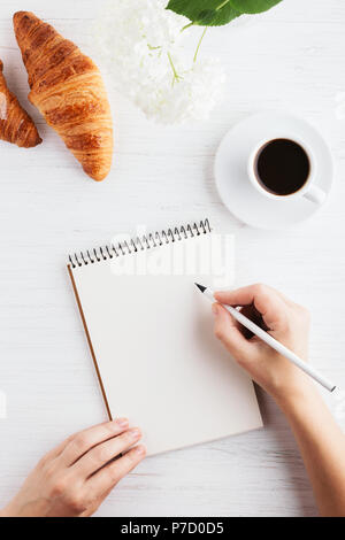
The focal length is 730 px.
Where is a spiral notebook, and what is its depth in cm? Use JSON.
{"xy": [160, 339], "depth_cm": 76.1}
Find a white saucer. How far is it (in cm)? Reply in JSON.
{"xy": [239, 176], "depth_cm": 73.8}
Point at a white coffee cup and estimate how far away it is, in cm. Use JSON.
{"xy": [303, 190], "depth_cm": 69.4}
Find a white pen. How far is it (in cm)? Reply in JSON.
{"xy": [270, 340], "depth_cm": 70.0}
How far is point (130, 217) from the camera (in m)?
0.76
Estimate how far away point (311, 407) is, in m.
0.72
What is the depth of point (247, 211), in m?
0.74
